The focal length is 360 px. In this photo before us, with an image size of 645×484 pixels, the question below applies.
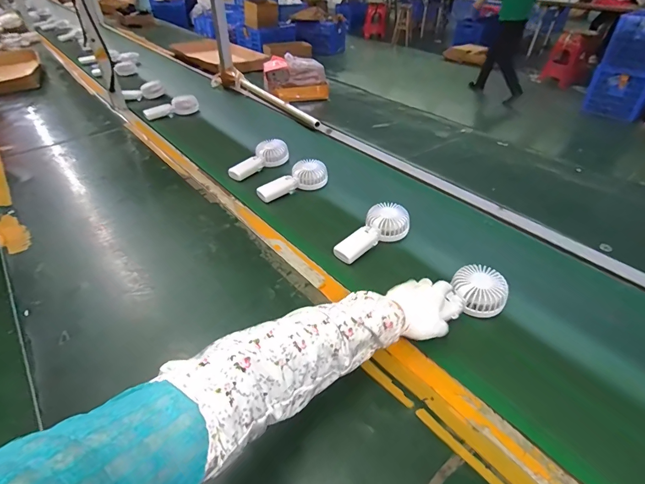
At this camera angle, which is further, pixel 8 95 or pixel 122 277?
pixel 8 95

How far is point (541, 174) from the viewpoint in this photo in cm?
91.4

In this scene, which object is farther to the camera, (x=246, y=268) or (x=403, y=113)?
(x=403, y=113)

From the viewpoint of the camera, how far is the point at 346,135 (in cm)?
114.6

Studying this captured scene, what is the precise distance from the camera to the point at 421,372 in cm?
50.2

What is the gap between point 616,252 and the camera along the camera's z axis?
86.9 cm

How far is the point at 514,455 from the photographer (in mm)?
420

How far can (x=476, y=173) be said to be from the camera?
935 millimetres

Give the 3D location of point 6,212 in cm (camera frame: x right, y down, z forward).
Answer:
(-67.8, -6.4, 78.6)

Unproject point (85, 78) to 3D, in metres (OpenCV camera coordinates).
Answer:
(-1.016, -0.703, 1.566)

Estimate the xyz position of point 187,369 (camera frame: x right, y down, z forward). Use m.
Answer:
(-0.110, 0.104, 0.297)

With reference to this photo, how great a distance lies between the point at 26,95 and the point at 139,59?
56.3 centimetres

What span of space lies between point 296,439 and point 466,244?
0.497 metres

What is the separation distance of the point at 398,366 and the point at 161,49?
211.7 centimetres

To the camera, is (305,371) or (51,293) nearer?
(305,371)

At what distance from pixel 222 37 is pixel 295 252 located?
1106 mm

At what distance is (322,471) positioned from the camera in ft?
1.341

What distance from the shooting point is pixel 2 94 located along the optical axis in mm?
1345

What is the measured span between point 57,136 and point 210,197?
2.076ft

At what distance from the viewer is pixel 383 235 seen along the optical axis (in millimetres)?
722

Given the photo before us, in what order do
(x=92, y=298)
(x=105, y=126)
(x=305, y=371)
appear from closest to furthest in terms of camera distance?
(x=305, y=371)
(x=92, y=298)
(x=105, y=126)

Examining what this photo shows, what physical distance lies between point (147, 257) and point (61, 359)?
0.735 feet

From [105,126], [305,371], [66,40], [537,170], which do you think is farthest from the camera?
[66,40]
